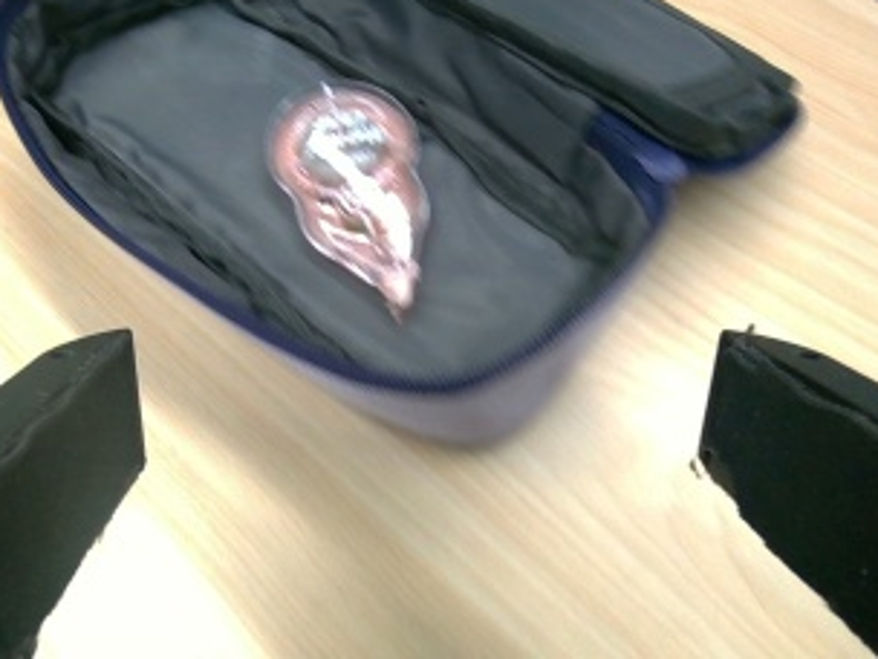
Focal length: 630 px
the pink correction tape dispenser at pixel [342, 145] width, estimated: 4.5 centimetres
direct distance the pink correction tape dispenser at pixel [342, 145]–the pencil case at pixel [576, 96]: 8.2 centimetres
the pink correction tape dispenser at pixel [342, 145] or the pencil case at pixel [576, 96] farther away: The pink correction tape dispenser
